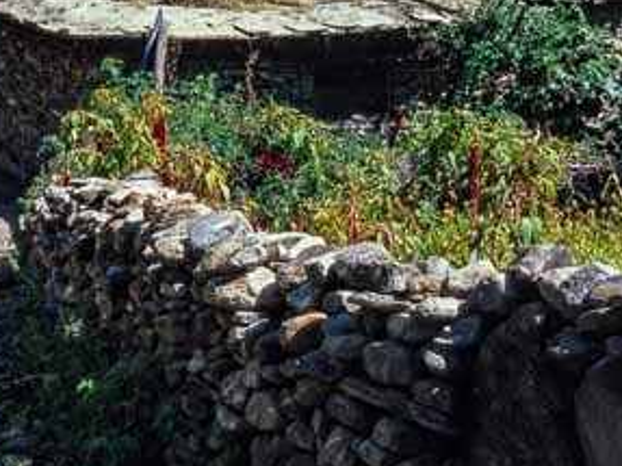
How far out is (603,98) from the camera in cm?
1318

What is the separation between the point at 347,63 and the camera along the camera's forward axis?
14.7 meters

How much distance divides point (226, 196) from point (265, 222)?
0.31 meters

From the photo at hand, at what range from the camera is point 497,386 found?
5.88 m

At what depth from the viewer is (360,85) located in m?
14.9

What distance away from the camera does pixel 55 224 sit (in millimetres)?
10439

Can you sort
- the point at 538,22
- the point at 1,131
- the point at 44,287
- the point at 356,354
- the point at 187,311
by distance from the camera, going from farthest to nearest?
the point at 1,131, the point at 538,22, the point at 44,287, the point at 187,311, the point at 356,354

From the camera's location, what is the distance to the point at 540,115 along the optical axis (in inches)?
519

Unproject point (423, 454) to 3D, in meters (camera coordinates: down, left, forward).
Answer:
(0.91, -0.46, 6.17)

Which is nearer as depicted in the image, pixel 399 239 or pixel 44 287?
pixel 399 239

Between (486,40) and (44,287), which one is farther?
(486,40)

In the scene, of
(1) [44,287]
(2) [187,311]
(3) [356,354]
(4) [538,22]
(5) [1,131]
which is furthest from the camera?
(5) [1,131]

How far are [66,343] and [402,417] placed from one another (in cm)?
352

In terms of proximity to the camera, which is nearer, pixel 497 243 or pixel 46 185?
pixel 497 243

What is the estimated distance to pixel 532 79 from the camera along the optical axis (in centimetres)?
1340

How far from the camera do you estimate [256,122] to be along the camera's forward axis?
33.8ft

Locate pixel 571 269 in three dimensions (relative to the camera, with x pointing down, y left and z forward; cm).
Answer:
(14, -100, 576)

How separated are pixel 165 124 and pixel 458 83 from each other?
4.72 metres

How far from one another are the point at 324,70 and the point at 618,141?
3.24m

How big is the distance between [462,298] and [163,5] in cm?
986

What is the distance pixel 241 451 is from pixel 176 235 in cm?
134

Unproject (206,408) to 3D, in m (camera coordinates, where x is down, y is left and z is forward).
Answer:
(0.87, 0.51, 7.43)

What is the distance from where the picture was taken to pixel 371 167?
9.57m
